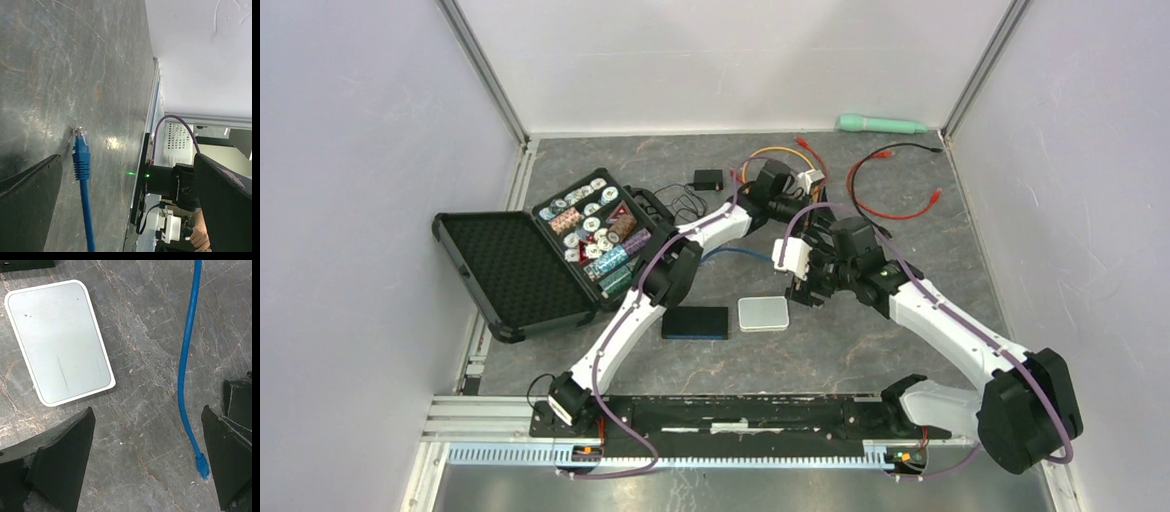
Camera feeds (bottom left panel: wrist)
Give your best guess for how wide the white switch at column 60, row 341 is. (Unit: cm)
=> 7.0 centimetres
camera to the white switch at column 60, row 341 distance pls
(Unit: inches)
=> 7.9 inches
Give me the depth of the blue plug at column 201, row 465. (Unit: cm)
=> 28.0 centimetres
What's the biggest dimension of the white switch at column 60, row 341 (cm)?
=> 10.3 centimetres
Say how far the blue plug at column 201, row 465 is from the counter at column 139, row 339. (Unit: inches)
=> 6.7 inches
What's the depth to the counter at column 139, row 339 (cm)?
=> 24.7 centimetres
